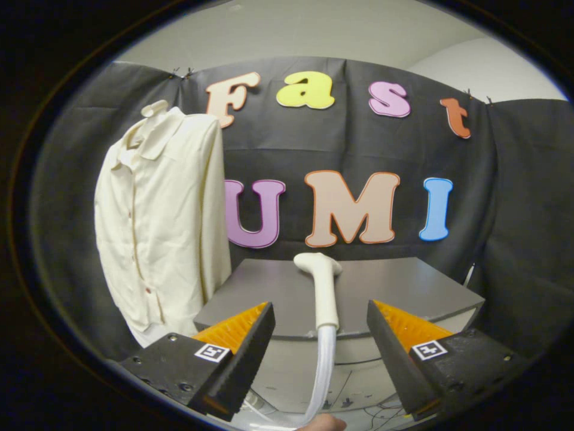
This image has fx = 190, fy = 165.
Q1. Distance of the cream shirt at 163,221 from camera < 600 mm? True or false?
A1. True

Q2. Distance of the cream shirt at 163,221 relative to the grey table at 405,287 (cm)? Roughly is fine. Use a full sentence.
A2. The segment joining the grey table at 405,287 and the cream shirt at 163,221 has a length of 51 cm.

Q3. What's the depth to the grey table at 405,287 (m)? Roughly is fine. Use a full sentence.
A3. Measured from the camera, the grey table at 405,287 is 0.32 m away.

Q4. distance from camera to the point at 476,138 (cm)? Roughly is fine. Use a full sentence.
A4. From the viewpoint of this photo, the point at 476,138 is 51 cm away.

